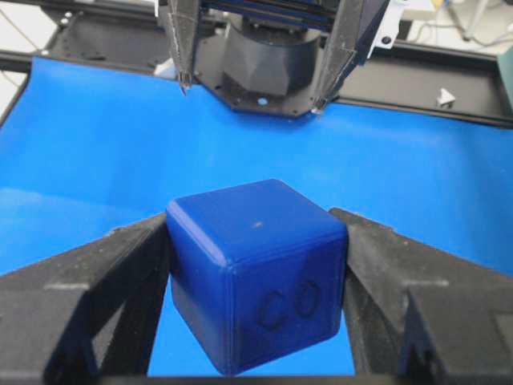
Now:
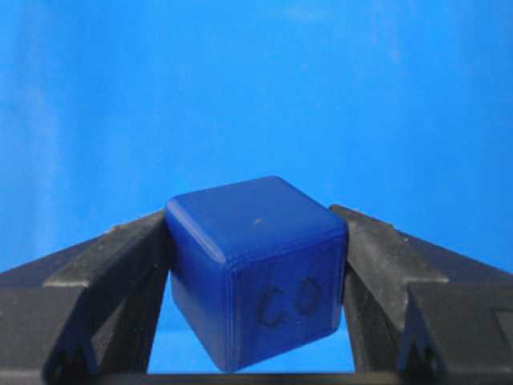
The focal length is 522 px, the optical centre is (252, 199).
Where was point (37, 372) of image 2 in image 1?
on the gripper
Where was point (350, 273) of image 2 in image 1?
on the gripper
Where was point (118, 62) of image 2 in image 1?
hidden
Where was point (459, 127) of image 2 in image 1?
hidden
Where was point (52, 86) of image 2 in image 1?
hidden
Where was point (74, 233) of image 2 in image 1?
out of view
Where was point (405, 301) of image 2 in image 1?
on the gripper
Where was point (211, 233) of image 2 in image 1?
moved
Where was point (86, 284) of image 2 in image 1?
on the gripper
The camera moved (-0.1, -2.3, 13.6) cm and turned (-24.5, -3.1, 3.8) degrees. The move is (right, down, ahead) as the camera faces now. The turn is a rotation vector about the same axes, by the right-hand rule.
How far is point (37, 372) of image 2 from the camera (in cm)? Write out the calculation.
Same point in image 1: it moves with the camera, so can't triangulate
Depth ≈ 7.9 cm
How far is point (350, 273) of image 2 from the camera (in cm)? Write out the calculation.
Same point in image 1: it moves with the camera, so can't triangulate
Depth ≈ 13.2 cm
